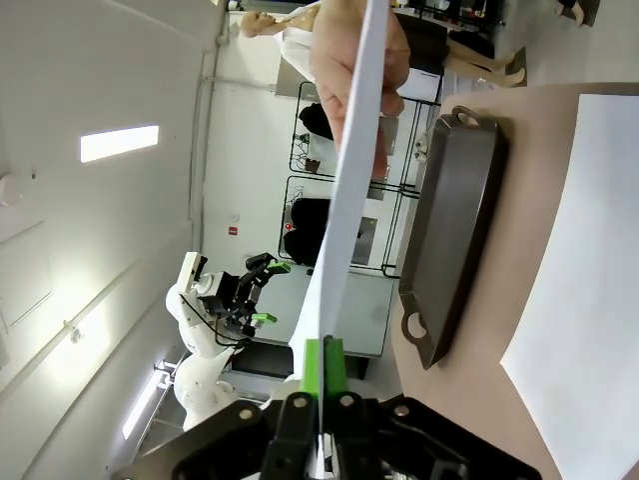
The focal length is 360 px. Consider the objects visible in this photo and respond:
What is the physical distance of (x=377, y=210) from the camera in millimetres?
4680

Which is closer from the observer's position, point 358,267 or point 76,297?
point 76,297

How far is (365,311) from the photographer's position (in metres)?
5.194

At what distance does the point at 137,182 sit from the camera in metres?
2.987

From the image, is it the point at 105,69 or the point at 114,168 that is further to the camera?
the point at 114,168

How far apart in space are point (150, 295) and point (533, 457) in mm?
3881

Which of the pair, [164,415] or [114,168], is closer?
[114,168]

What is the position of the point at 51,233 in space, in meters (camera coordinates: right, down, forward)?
(-1.741, -0.109, 1.868)

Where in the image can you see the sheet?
(350,180)

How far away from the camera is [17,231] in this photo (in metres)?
1.530

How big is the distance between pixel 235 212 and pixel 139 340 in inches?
88.08

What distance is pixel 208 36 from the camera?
12.021 feet

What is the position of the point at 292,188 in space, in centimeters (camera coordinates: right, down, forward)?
(-38.7, -81.8, 473.0)

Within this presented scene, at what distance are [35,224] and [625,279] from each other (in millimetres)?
2469

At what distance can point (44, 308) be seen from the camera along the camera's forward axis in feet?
6.022

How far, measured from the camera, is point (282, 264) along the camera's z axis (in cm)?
62.4

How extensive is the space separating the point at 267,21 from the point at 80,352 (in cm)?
264.9

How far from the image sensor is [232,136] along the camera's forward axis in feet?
14.626
